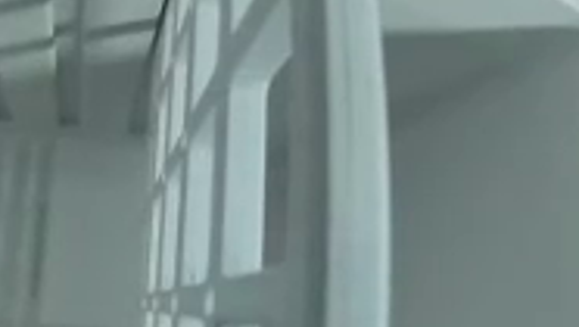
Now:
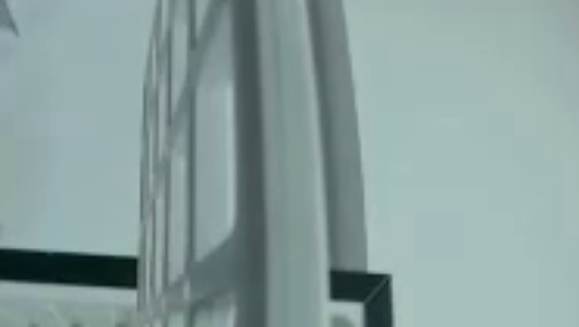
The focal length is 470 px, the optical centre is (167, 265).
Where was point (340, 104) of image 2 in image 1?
out of view
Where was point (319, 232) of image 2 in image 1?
moved
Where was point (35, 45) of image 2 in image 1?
out of view
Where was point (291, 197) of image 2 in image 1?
moved
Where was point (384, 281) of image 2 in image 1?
out of view
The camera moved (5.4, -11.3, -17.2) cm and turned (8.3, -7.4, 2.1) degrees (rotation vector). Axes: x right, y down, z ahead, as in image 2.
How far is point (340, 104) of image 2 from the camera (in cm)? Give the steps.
Same point in image 1: out of view, so can't triangulate
Estimated depth ≈ 98.0 cm
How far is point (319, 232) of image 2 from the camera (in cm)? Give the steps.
Same point in image 1: it moved, so can't triangulate
Estimated depth ≈ 6.0 cm
